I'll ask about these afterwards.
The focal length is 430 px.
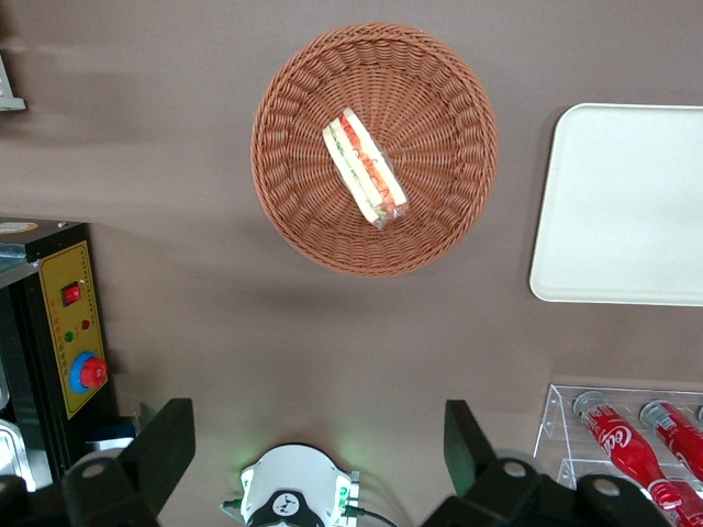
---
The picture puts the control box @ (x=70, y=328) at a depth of 563 millimeters.
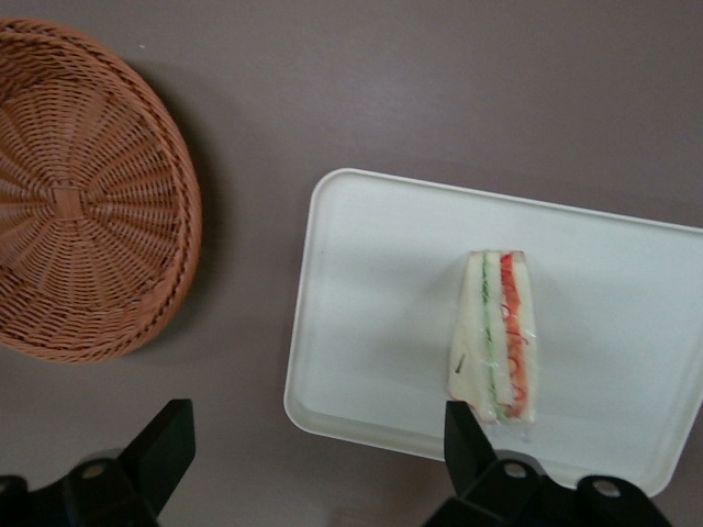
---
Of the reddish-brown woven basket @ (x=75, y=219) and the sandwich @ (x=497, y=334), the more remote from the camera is the reddish-brown woven basket.
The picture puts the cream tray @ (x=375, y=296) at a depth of 403 millimeters.
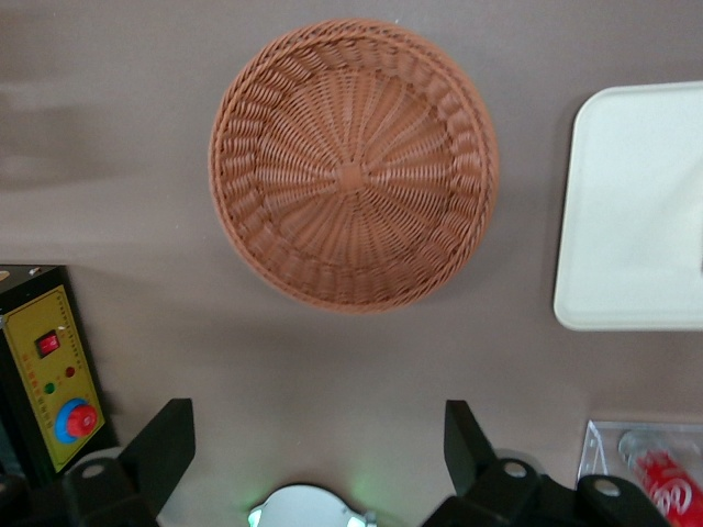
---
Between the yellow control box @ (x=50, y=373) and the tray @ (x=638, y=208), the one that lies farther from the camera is the yellow control box.
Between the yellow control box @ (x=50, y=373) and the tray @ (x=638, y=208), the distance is 721 millimeters.
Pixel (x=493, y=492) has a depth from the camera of 95 millimeters.
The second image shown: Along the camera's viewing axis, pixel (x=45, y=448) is 490 millimeters out.
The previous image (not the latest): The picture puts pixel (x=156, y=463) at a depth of 119 millimeters.
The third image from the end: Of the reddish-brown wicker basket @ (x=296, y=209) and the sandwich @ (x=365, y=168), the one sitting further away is the reddish-brown wicker basket.
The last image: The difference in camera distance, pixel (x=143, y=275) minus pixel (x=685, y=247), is 95 millimeters.
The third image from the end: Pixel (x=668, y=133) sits 534 millimeters from the camera.
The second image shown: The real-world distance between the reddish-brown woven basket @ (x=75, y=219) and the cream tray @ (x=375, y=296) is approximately 295 millimeters.
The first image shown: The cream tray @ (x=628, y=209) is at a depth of 568 millimeters.
